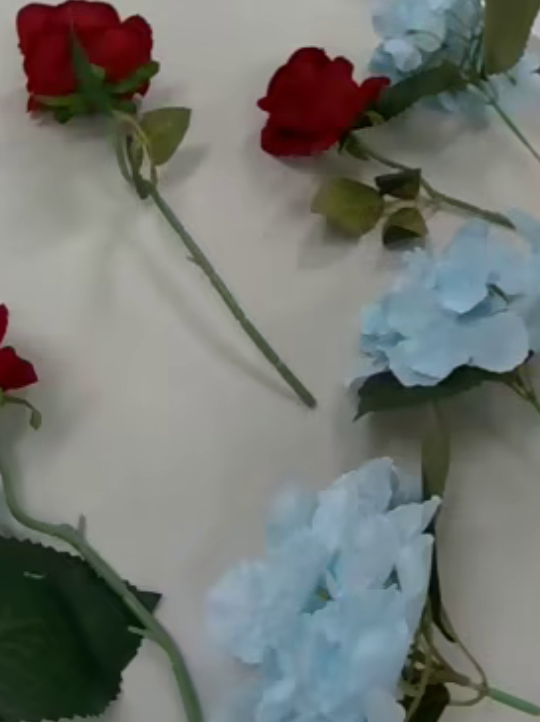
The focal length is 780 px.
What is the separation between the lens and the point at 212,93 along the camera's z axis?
570 mm

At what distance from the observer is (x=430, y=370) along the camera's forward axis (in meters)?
0.408

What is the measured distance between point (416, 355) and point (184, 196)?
0.645 ft

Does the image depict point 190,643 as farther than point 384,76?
No

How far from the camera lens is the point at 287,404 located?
0.452 m

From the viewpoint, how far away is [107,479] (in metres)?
0.404

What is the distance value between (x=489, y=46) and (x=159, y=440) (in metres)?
0.385

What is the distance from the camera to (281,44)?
0.623m

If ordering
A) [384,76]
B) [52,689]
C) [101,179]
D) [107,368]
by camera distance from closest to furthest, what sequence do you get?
[52,689], [107,368], [101,179], [384,76]

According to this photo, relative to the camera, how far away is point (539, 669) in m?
0.410

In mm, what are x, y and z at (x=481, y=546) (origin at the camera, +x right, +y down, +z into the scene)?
(117, 102, 437)

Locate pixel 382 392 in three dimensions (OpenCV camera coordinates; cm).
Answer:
(6.1, 1.6, 42.0)

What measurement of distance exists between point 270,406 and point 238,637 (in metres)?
0.134

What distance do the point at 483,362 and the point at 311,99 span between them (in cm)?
22.4

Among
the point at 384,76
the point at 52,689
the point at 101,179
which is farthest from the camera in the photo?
the point at 384,76

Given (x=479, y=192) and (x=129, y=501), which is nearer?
(x=129, y=501)

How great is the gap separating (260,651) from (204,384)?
15.0 centimetres

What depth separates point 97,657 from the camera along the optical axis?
360 millimetres

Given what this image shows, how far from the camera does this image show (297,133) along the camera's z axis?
52.1cm

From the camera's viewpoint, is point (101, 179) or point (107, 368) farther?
point (101, 179)

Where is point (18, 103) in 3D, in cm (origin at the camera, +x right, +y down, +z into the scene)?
(-16.9, -17.4, 51.7)

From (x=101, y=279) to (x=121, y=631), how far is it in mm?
197

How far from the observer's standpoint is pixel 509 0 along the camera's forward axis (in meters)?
0.536
